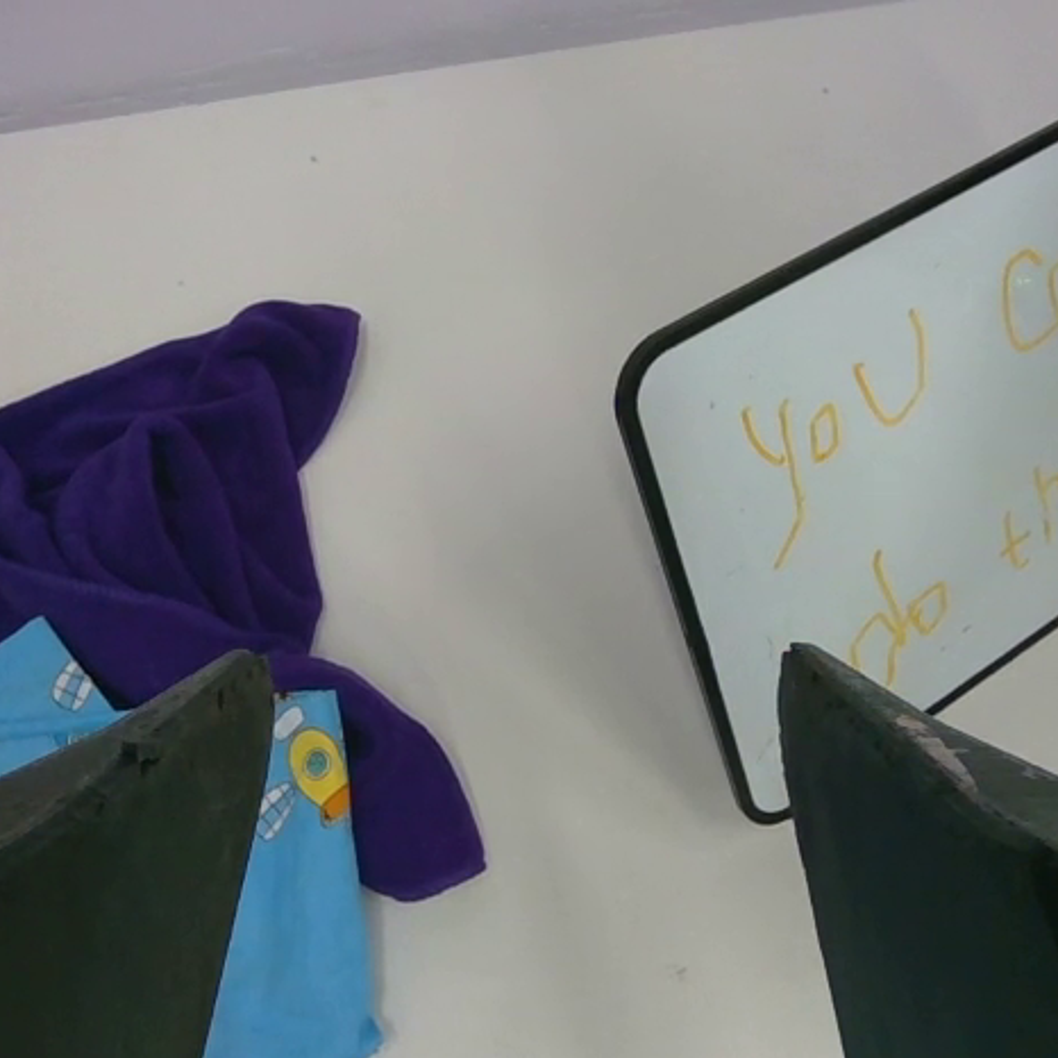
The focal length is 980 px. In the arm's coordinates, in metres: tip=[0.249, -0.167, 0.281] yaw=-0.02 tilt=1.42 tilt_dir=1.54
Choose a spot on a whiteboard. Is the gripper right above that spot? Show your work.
Whiteboard: at (938, 421)
Spot straight below the gripper: (503, 950)
Gap right in the image ≈ 0.152 m
Gap up in the image ≈ 0.155 m
Image right, in the arm's axes = (cos(yaw), sin(yaw)) = (cos(-0.02), sin(-0.02)) = (1.000, -0.020)
Image up, in the arm's axes = (-sin(yaw), cos(yaw)) = (0.020, 1.000)
Move = gap right × image right + gap up × image up = 0.152 × (1.000, -0.020) + 0.155 × (0.020, 1.000) = (0.155, 0.152) m
Goal = tip + move = (0.249, -0.167) + (0.155, 0.152) = (0.404, -0.015) m
Distance to move = √(0.155² + 0.152²) = 0.217 m
Lined up (within 0.02 m)? 0.217 ≥ 0.02, so no
